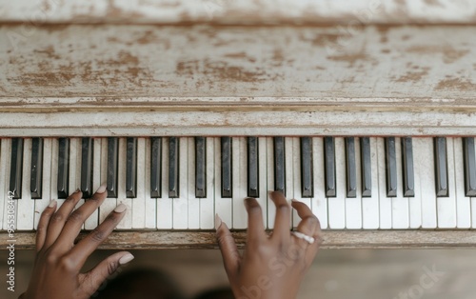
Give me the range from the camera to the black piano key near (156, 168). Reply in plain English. The black piano key near (156, 168) has a depth from the camera of 1.002 m.
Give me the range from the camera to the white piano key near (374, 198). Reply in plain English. The white piano key near (374, 198) has a depth from the camera of 1.010 m.
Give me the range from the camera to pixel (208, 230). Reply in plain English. Pixel (208, 230) has a depth from the camera of 1.008 m.
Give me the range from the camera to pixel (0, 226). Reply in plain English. Pixel (0, 226) has a depth from the camera of 1.009 m.
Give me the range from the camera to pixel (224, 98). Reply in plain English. Pixel (224, 98) has a depth from the camera of 0.929 m.
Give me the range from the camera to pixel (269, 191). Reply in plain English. Pixel (269, 191) has a depth from the camera of 1.006 m.
